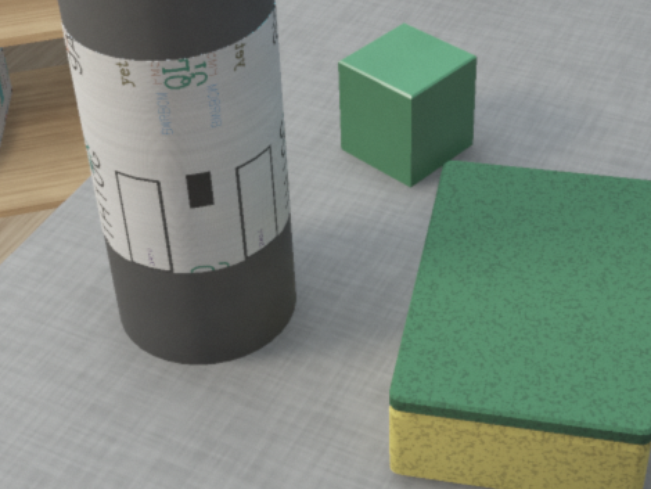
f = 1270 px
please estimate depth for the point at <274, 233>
0.389 meters

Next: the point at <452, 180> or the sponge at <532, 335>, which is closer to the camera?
the sponge at <532, 335>

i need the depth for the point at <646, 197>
0.408 meters

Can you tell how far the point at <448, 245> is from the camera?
0.394 meters

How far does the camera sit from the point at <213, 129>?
0.349 meters

